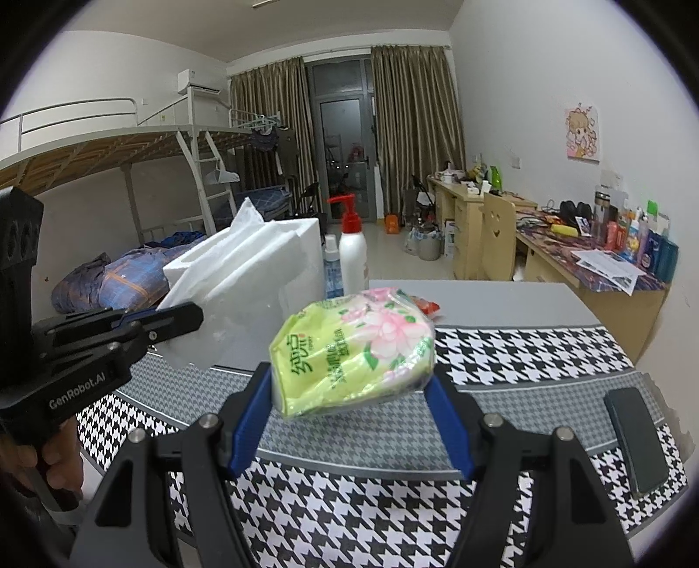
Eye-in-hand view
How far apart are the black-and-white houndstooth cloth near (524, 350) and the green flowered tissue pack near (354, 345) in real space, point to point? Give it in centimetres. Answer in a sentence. That's roughly 33.5 cm.
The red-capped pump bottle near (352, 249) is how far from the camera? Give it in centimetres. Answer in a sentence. The camera is 35.5 cm from the red-capped pump bottle near (352, 249).
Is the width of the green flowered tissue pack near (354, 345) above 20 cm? no
